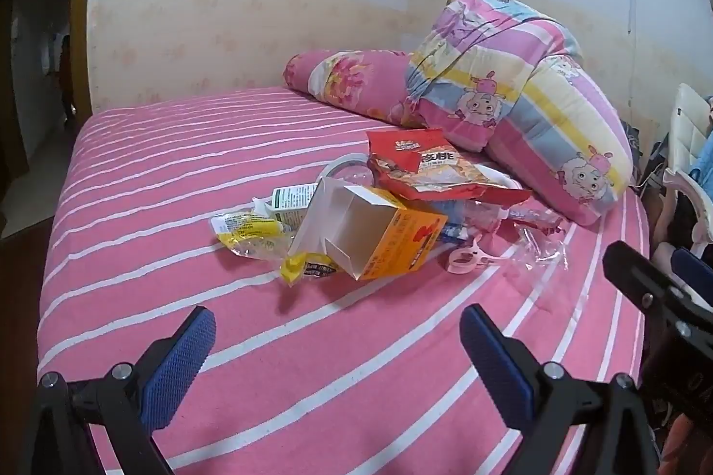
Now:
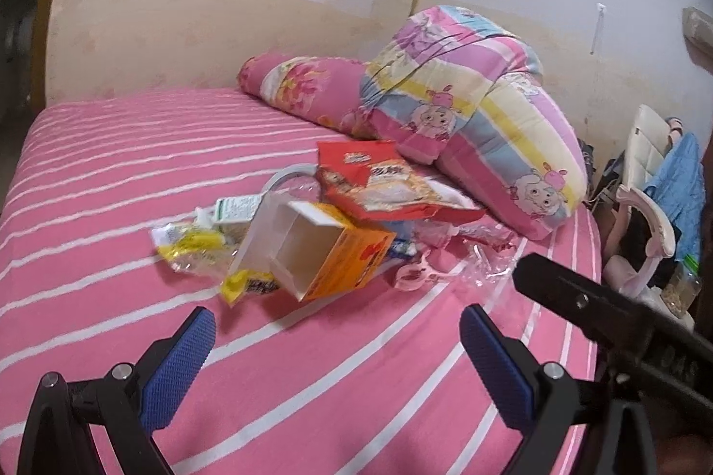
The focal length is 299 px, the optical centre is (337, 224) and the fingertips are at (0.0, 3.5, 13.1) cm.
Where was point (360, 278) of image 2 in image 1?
[414, 260]
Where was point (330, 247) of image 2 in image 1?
[385, 227]
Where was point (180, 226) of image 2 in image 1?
[239, 215]
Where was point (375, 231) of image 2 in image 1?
[427, 213]
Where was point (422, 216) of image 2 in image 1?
[470, 196]
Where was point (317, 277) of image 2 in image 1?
[372, 257]
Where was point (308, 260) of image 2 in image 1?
[364, 241]
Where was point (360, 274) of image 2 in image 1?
[414, 255]
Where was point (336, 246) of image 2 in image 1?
[390, 226]
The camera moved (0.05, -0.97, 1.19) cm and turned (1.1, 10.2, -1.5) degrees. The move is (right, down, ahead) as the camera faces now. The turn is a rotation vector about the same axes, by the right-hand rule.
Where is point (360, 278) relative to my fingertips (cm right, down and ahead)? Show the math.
Match in image 1: (414, 260)
Lens distortion: small
Without the rotation = (414, 260) rotated by (-1.1, -10.2, 1.5) degrees = (358, 266)
Shift in y = 266 - 278 = -12 px
Pixels from centre = 266 - 224 = 42 px
Depth = (focal length * move down - pixels from centre * move ahead) / shift = (299 * (-0.97) - 42 * 1.19) / (-12) = (-290.03 - 49.98) / (-12) = -340.01 / (-12) = 28.3 cm
Right of the camera = (x - centre x) * depth / focal length = (360 - 337) * 28.3 / 299 = 2.2 cm
Down from the camera = (y - centre y) * depth / focal length = (278 - 224) * 28.3 / 299 = 5.1 cm
Offset = (right, down, depth) - fingertips = (2.2, 5.1, 28.3) - (0.0, 3.5, 13.1) = (2.2, 1.6, 15.2) cm
Would closing now pinch that exact spot? no
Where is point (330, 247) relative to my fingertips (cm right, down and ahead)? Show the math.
Match in image 1: (385, 227)
Lens distortion: small
Without the rotation = (385, 227) rotated by (-1.1, -10.2, 1.5) degrees = (331, 233)
Shift in y = 233 - 247 = -14 px
Pixels from centre = 233 - 224 = 9 px
Depth = (focal length * move down - pixels from centre * move ahead) / shift = (299 * (-0.97) - 9 * 1.19) / (-14) = (-290.03 - 10.71) / (-14) = -300.74 / (-14) = 21.5 cm
Right of the camera = (x - centre x) * depth / focal length = (330 - 337) * 21.5 / 299 = -0.5 cm
Down from the camera = (y - centre y) * depth / focal length = (247 - 224) * 21.5 / 299 = 1.7 cm
Offset = (right, down, depth) - fingertips = (-0.5, 1.7, 21.5) - (0.0, 3.5, 13.1) = (-0.5, -1.8, 8.4) cm
Would closing now pinch that exact spot? no
